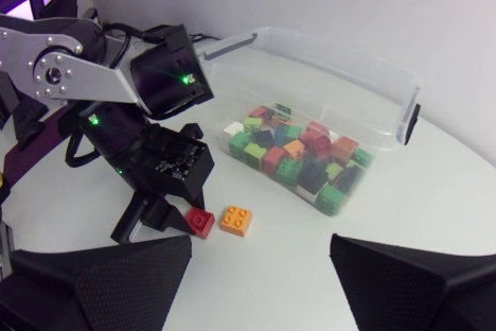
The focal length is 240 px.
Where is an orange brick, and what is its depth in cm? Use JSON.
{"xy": [234, 223], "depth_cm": 30.3}
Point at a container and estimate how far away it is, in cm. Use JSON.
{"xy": [314, 107], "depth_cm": 20.2}
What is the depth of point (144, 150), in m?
0.199
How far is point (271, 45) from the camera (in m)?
0.382
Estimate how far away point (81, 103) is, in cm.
15.2
